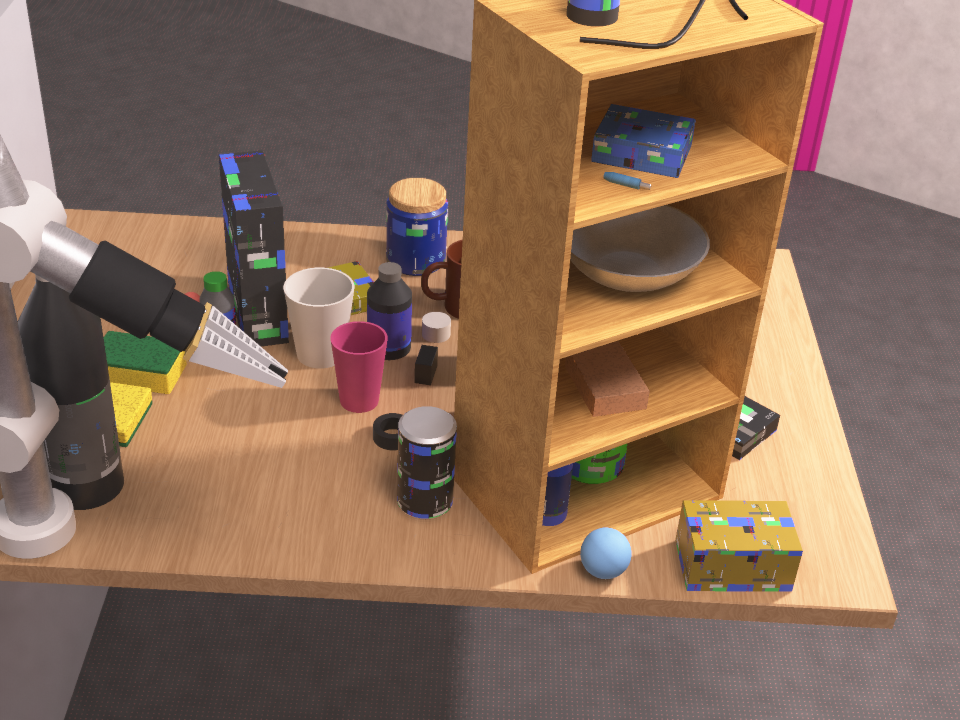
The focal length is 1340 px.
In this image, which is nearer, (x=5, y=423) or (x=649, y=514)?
(x=5, y=423)

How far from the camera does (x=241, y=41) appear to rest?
178.45 inches

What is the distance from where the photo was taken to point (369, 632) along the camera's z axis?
2.46m

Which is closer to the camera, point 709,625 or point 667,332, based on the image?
point 667,332

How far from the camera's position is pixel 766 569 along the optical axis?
1473 mm

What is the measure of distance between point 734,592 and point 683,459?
0.707ft

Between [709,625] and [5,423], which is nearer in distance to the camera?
[5,423]

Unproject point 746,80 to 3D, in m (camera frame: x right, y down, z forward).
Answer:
(0.271, -0.284, 1.363)

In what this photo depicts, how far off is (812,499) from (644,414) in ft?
0.92

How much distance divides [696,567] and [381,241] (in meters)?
0.81

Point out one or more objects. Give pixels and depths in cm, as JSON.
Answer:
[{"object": "block", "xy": [426, 365], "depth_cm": 174.6}, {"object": "bowl", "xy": [640, 249], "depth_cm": 147.5}]

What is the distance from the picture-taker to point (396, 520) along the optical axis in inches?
61.32

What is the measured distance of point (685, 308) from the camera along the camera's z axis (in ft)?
4.58

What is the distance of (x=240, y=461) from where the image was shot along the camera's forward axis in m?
1.63

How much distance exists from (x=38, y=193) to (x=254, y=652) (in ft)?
4.47

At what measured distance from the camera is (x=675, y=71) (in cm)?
144.9

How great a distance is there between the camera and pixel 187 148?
3910mm

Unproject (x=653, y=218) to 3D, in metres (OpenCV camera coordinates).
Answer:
(0.192, -0.156, 1.480)
